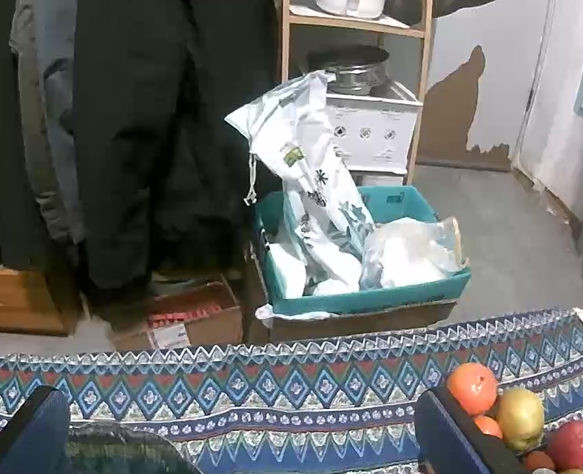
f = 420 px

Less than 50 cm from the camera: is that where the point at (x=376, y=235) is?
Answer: no
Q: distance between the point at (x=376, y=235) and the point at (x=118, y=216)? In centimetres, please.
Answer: 41.3
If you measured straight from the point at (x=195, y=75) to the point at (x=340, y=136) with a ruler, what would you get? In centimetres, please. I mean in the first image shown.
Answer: 34.5
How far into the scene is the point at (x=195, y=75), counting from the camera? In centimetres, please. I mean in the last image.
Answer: 57.5
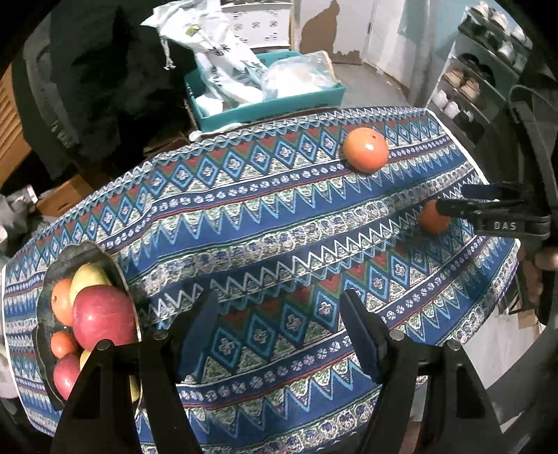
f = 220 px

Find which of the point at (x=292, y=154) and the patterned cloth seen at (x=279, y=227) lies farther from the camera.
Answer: point at (x=292, y=154)
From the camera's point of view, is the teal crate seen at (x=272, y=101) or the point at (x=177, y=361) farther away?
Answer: teal crate seen at (x=272, y=101)
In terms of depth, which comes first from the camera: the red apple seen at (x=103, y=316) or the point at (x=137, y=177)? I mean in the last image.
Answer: red apple seen at (x=103, y=316)
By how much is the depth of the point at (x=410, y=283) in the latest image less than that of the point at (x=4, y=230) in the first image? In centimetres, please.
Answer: 37.4
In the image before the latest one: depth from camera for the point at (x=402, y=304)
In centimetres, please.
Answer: 67.0
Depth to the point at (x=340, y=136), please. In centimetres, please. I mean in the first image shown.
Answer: 82.4
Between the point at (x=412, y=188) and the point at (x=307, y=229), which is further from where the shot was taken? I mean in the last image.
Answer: point at (x=412, y=188)
